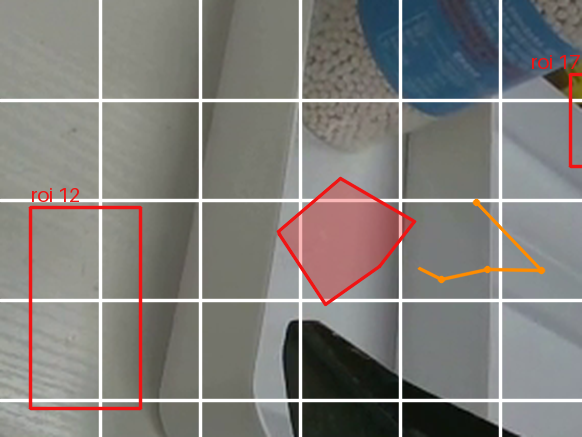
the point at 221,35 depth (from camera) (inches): 11.0
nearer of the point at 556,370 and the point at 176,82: point at 176,82
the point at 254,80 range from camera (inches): 9.9
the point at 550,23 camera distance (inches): 9.2
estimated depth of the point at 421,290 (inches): 11.6
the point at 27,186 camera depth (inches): 8.3
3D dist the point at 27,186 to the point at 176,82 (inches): 2.7
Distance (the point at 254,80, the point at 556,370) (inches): 7.6
